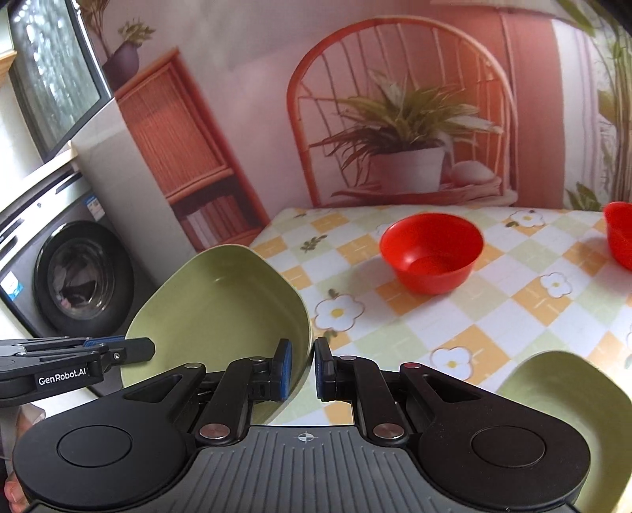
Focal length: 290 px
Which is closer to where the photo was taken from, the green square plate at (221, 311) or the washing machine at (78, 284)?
green square plate
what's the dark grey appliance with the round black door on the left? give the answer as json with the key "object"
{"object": "washing machine"}
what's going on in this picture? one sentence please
a robot gripper is holding a green dish over a table with a checkered floral cloth, with red bowls and another green dish on it, in front of a backdrop printed with a room scene.
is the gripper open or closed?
closed on the rim of a dish
